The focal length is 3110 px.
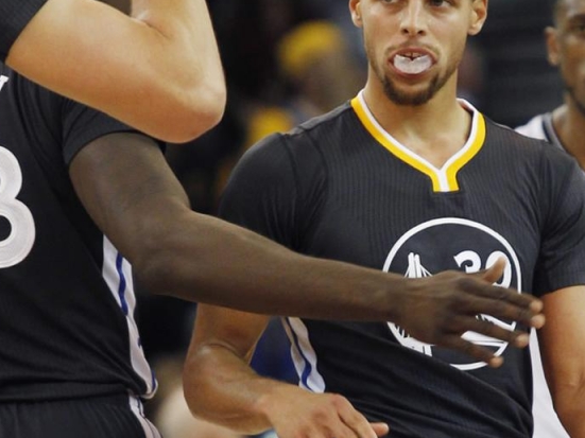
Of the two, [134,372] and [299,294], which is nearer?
[299,294]

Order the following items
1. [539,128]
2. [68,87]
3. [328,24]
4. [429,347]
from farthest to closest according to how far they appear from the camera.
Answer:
[328,24] → [539,128] → [429,347] → [68,87]

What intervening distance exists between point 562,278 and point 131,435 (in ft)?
4.16

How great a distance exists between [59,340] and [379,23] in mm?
1265

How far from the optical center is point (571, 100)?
11.5 m

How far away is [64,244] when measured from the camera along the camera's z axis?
8.23 metres

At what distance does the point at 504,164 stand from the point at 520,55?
1672cm

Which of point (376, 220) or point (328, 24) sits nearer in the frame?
point (376, 220)

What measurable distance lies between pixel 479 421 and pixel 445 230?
52cm

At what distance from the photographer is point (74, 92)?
6.28 metres

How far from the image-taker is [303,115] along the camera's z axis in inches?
853

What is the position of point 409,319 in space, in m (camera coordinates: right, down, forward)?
(0.25, 0.21, 6.60)

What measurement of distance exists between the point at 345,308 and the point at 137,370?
1.84 m

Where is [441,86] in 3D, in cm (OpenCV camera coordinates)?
(41, -37, 866)

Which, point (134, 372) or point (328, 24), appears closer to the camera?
point (134, 372)

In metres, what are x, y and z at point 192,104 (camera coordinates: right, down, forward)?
(-0.20, -0.23, 6.32)

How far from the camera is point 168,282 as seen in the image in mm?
6894

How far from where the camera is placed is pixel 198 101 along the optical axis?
6331mm

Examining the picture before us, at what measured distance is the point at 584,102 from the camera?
37.3 ft

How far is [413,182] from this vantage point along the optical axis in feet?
27.8

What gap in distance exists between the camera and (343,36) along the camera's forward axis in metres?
23.8

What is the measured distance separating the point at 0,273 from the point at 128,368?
1.59 feet

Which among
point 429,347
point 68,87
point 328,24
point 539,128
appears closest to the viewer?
point 68,87
